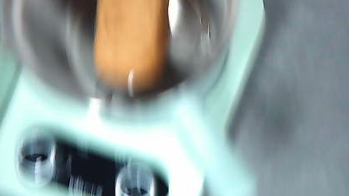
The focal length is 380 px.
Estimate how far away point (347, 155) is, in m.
0.38
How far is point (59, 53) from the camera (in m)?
0.27
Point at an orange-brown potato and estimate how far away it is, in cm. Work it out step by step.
Position in the image: (132, 20)
Edge pixels: (95, 21), (169, 25)
Size in the image = √((169 - 95)² + (25 - 21)²) = 74 px
Actual size ≈ 5.0 cm
Distance from the camera = focal length · actual size / size in the image = 380 · 5.0 / 74 = 25.7 cm
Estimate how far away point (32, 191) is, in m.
0.33
